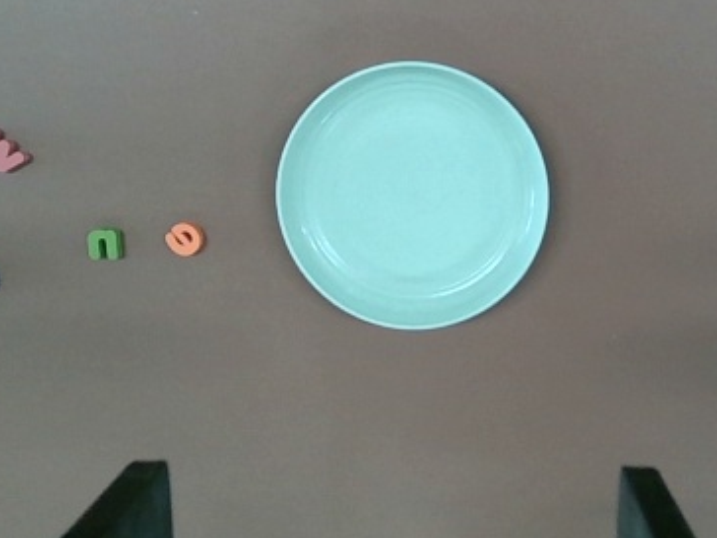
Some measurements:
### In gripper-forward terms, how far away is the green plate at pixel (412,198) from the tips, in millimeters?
417

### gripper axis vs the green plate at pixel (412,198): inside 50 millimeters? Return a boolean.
true

